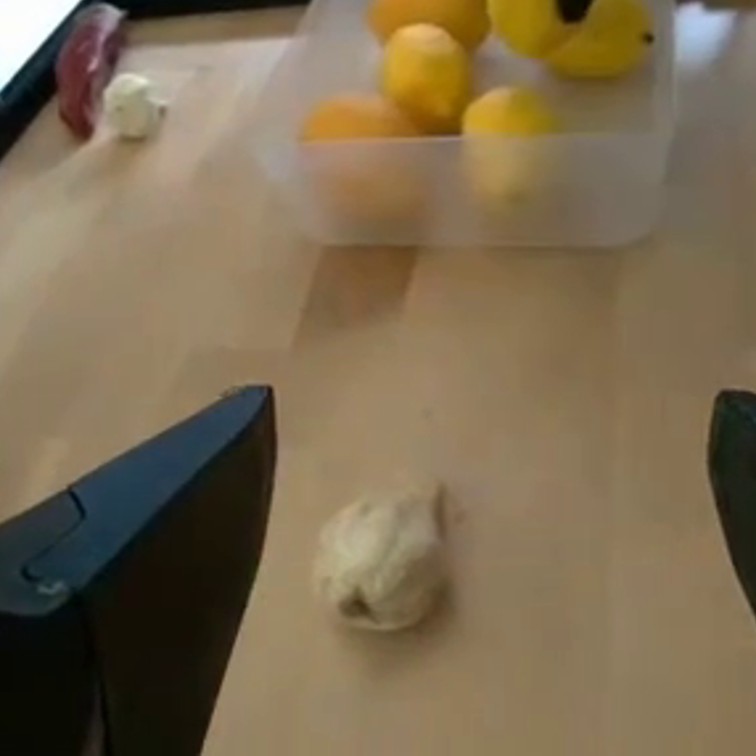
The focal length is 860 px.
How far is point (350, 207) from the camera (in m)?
0.388
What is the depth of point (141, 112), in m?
0.509
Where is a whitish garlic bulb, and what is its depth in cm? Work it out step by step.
Pixel: (381, 553)
Endpoints: (378, 497), (382, 629)
Apparent span = sqrt((382 - 378)**2 + (629 - 497)**2) = 132 px
True span ~ 3.9 cm
Depth = focal length * true span / apparent span = 860 * 3.9 / 132 = 25.4 cm
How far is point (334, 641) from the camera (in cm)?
28.0
